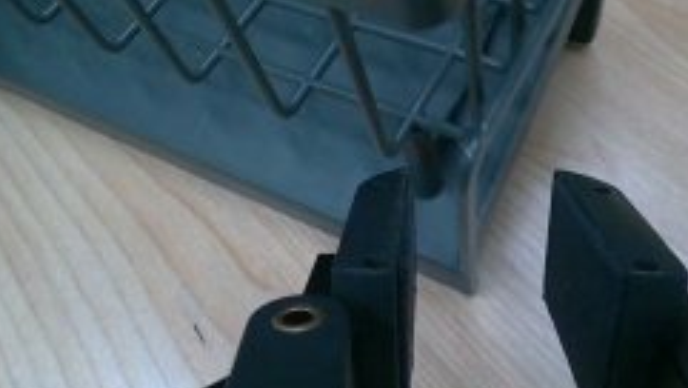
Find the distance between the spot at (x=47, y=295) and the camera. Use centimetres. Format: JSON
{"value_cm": 18.8}
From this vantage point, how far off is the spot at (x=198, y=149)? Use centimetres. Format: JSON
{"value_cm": 18.4}
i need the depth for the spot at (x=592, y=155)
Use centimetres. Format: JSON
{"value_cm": 17.0}
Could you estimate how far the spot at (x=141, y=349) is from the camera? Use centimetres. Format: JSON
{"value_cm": 17.3}
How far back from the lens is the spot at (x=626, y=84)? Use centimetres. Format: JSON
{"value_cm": 17.9}
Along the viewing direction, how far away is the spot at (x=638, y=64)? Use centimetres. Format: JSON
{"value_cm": 18.1}
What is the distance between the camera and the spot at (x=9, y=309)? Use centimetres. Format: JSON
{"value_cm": 18.9}
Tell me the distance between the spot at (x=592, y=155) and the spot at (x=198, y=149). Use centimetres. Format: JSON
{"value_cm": 11.3}
